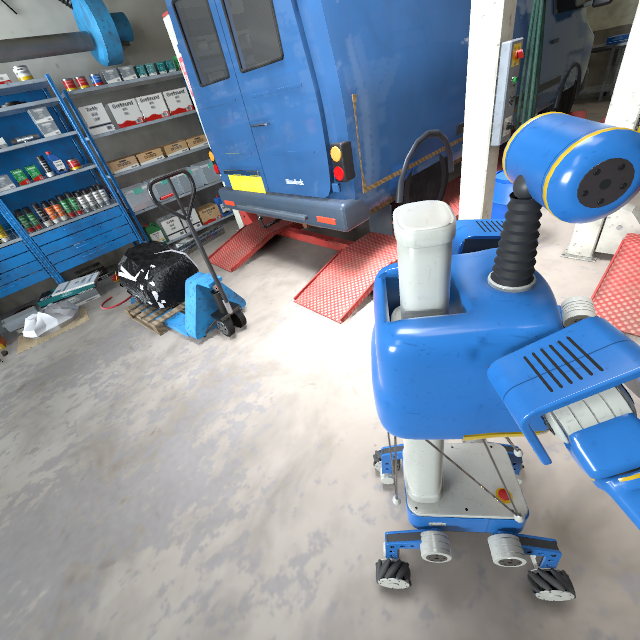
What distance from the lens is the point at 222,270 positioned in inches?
140.16

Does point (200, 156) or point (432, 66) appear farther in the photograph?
point (200, 156)

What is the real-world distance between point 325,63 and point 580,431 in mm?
2169

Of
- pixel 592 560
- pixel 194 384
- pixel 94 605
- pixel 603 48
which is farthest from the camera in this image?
pixel 603 48

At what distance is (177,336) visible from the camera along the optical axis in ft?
8.829

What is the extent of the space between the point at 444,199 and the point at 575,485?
288.5 centimetres

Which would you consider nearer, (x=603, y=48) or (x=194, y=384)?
(x=194, y=384)

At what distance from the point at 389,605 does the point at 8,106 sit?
468.8 centimetres

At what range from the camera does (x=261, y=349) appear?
233.4cm

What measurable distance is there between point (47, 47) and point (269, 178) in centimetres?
257.9

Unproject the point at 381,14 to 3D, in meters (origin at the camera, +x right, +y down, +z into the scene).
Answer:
(0.373, -1.854, 1.951)

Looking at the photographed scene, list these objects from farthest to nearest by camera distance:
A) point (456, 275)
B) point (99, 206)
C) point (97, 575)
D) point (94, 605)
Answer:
point (99, 206), point (97, 575), point (94, 605), point (456, 275)

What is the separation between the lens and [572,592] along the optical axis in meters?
0.970

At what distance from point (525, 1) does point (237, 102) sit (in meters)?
2.859

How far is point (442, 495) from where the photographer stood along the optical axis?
1.017m

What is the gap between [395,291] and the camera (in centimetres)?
75.7

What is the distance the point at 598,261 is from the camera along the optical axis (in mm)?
2359

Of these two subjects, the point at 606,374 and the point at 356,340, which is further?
the point at 356,340

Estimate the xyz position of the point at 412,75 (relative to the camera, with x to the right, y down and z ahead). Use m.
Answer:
(0.643, -1.698, 2.233)

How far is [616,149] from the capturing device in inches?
14.90

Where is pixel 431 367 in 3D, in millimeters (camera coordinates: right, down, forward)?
(193, 82, 558)

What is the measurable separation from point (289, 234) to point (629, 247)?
290.5cm

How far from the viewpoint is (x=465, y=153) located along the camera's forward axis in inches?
73.13
